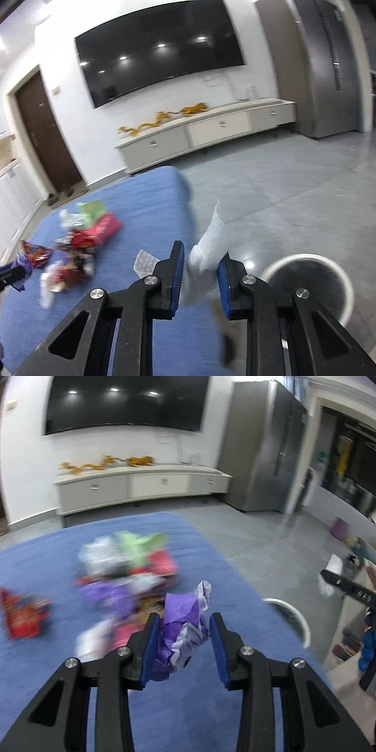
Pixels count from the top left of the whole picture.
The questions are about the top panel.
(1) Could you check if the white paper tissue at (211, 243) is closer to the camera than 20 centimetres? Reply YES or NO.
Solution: YES
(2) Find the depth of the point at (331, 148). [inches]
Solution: 48.8 inches
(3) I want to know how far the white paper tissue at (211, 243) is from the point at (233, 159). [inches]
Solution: 58.4 inches
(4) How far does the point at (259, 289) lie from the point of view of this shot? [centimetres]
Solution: 6.6 centimetres
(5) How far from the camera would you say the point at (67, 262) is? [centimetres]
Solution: 24.5 centimetres
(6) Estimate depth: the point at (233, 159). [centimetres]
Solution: 150.5 centimetres
